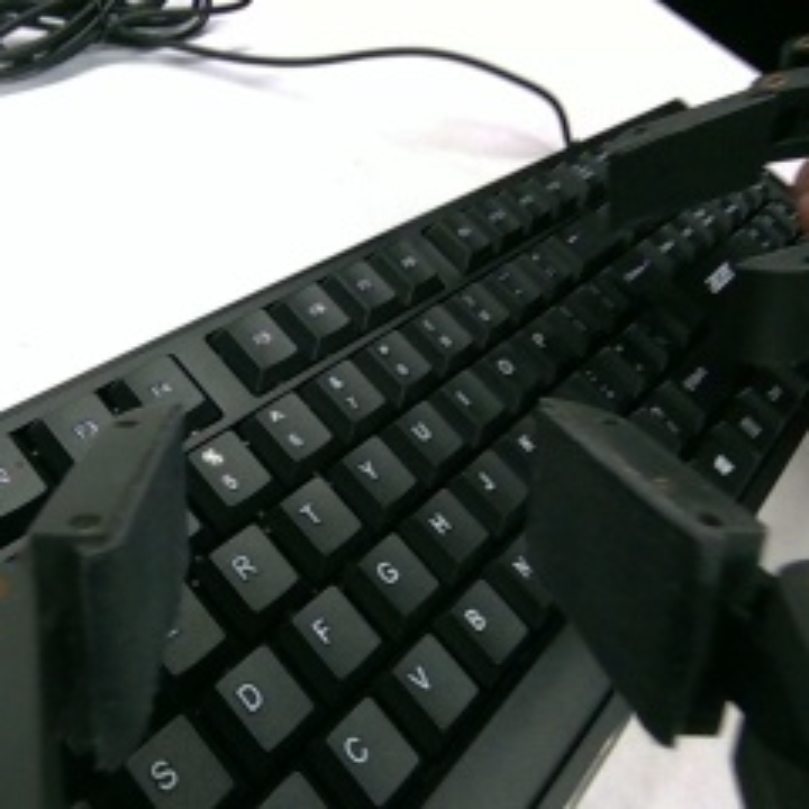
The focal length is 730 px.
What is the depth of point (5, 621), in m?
0.063
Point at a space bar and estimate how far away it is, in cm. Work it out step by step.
Location: (507, 766)
Opposite edges: (497, 715), (561, 763)
Apparent size = sqrt((561 - 497)^2 + (763 - 715)^2) = 80 px
Real size ≈ 1.6 cm
Depth = focal length * real size / apparent size = 730 * 1.6 / 80 = 14.6 cm
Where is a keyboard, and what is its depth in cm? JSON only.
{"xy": [382, 679], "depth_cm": 13.7}
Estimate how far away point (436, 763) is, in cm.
13.6
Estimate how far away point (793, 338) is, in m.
0.143
